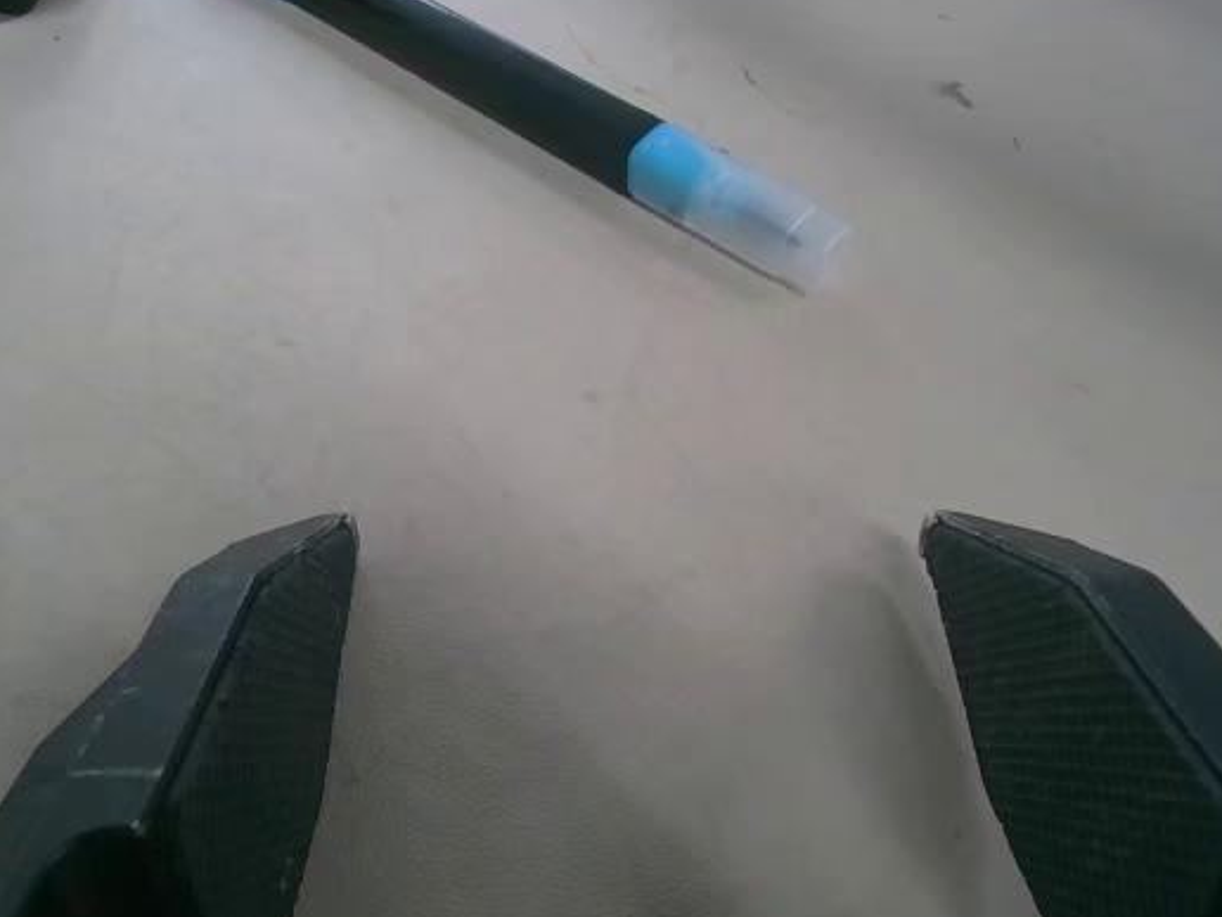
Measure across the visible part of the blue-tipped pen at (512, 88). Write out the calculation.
Actual size ≈ 1.2 cm
Endpoints: (495, 119), (533, 53)
Apparent size = sqrt((533 - 495)^2 + (119 - 53)^2) = 76 px
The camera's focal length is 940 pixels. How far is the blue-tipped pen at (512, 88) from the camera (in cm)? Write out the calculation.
Distance = focal length * actual size / apparent size = 940 * 1.2 / 76 = 14.8 cm
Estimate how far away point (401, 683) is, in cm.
10.1
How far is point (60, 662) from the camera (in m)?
0.10
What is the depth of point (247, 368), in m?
0.12
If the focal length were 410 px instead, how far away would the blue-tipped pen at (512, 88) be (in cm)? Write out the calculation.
Distance = focal length * actual size / apparent size = 410 * 1.2 / 76 = 6.5 cm
